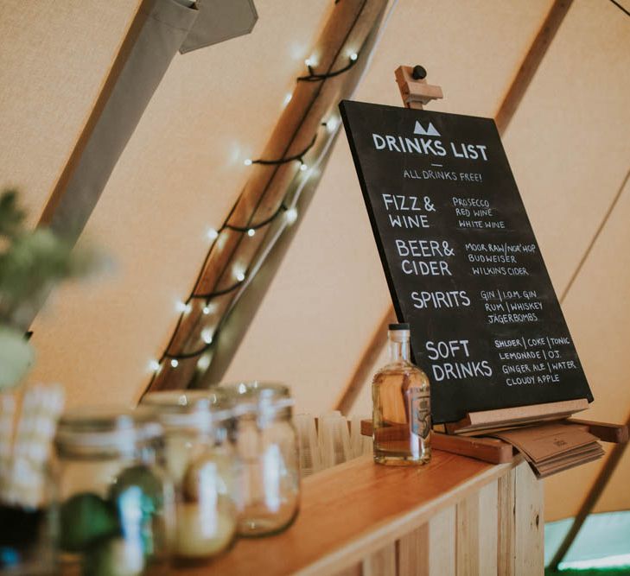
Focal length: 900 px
Measure the straight-line distance from the wooden clamp on sign at <416, 86> to the chalkboard sign at <461, 259>.
=> 0.33 meters
Measure the straight-line distance from the spot at <101, 454> to the spot at <185, 413>.
=> 0.10 meters
Measure the straight-line distance from the spot at <456, 3> to the spot at <59, 17>.
=> 1.00 meters
What distance separates the spot at <101, 454> from the camera?
=> 0.92 meters
For this photo, is the chalkboard sign at <461, 259> or the spot at <185, 413> closer to the camera?
=> the spot at <185, 413>
How much distance separates the camera from the spot at <59, 17>?
=> 1.56 meters
Does the wooden clamp on sign at <416, 86> appear closer to the camera than the spot at <456, 3> in this picture? True or false?
=> true
